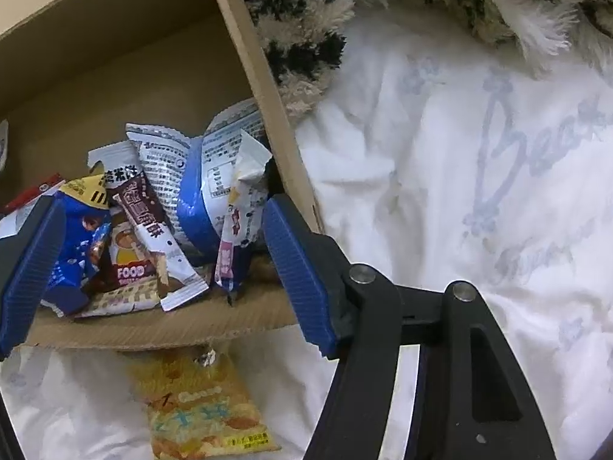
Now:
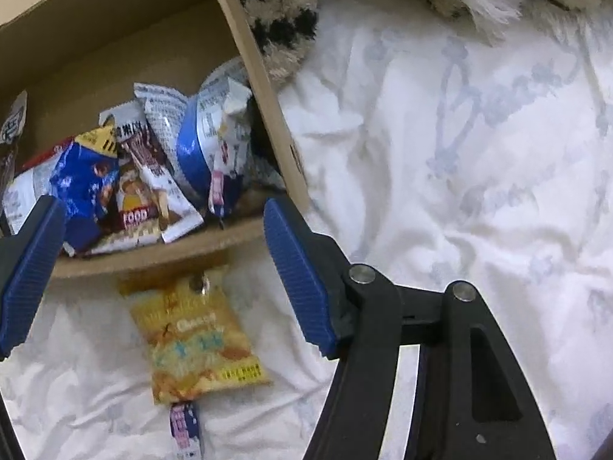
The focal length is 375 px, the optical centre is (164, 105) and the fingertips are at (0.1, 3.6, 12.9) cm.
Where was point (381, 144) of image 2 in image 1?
[416, 203]
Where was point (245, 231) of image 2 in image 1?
[256, 309]
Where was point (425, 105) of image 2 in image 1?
[464, 149]
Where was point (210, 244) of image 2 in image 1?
[217, 327]
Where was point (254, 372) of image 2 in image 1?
[261, 440]
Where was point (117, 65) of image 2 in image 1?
[110, 91]
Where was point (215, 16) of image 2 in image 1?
[224, 43]
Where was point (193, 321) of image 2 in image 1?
[196, 393]
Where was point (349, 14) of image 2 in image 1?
[378, 35]
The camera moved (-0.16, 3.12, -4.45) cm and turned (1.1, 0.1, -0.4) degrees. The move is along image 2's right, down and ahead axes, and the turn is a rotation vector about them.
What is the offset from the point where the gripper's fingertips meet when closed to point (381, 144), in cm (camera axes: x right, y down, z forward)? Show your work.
Match in image 1: (416, 203)
Lens distortion: too large to triangulate
Depth by eye ~ 21.5 cm
Right of the camera ~ 14.2 cm
Down from the camera ~ 2.6 cm
From the fingertips = (right, down, depth) - fingertips = (14.2, 2.6, 21.5) - (0.1, 3.6, 12.9) = (14.1, -1.0, 8.6) cm
Between the fingers? no
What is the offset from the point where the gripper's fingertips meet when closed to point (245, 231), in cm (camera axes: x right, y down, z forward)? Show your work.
Match in image 1: (256, 309)
Lens distortion: too large to triangulate
Depth by eye ~ 18.3 cm
Right of the camera ~ 4.2 cm
Down from the camera ~ 6.5 cm
From the fingertips = (right, down, depth) - fingertips = (4.2, 6.5, 18.3) - (0.1, 3.6, 12.9) = (4.1, 2.9, 5.4) cm
Between the fingers? no
